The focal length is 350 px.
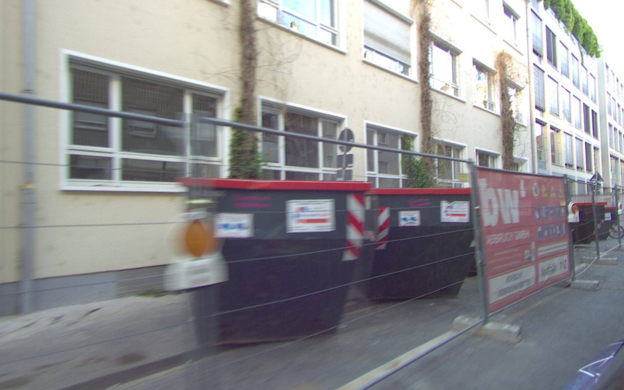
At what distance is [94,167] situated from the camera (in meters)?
13.3

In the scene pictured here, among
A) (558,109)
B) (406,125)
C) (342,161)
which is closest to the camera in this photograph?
(342,161)

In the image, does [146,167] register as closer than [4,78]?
No

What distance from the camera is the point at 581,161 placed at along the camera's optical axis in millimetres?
26960

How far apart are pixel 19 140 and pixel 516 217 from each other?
726cm

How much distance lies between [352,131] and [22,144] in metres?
6.47

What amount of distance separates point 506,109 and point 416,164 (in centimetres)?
817

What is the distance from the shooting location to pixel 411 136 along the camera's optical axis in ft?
40.3

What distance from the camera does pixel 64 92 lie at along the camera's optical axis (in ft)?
18.1

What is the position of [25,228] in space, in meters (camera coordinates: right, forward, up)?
(-4.15, 5.02, -0.48)

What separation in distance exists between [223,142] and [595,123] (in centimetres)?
3548

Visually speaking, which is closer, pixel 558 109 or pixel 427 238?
pixel 427 238

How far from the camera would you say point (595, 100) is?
30.8 m

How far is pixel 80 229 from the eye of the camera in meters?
5.57

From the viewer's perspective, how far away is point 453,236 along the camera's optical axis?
5.32 metres

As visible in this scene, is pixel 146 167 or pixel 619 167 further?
pixel 619 167

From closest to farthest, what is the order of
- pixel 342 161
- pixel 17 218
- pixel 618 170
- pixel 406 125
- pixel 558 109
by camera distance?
pixel 17 218 < pixel 342 161 < pixel 406 125 < pixel 558 109 < pixel 618 170

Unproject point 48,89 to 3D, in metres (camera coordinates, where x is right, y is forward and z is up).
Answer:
(-4.08, 5.38, 1.57)

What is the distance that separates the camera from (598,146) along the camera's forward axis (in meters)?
32.2

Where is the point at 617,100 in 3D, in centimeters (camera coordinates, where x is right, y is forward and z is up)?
(3360, 3879, 1001)

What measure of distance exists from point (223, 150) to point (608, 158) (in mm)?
42263

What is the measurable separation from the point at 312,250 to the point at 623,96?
50.3m

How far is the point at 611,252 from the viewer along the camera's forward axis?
10.3 metres
